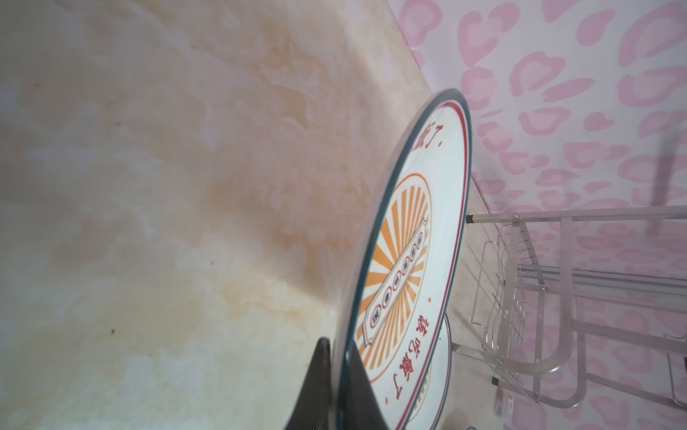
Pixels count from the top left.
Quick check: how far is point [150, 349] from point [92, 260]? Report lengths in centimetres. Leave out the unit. 6
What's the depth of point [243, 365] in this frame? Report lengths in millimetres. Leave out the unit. 177
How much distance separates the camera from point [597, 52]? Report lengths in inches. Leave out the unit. 12
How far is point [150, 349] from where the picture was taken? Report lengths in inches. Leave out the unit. 6
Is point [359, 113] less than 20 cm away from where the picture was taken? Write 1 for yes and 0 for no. 0
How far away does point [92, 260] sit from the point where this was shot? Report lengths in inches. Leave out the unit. 5
